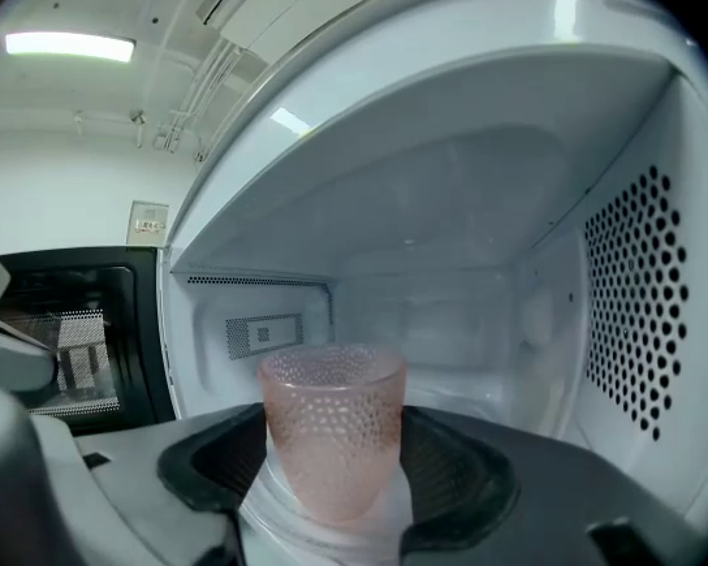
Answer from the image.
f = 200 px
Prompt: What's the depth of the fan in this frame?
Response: I can't tell, because I don't see any fan.

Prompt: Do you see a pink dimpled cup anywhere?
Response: Yes

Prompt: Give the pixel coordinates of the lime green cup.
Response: I can't find the lime green cup in this picture.

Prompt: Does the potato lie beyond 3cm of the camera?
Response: I don't see any potato in this image.

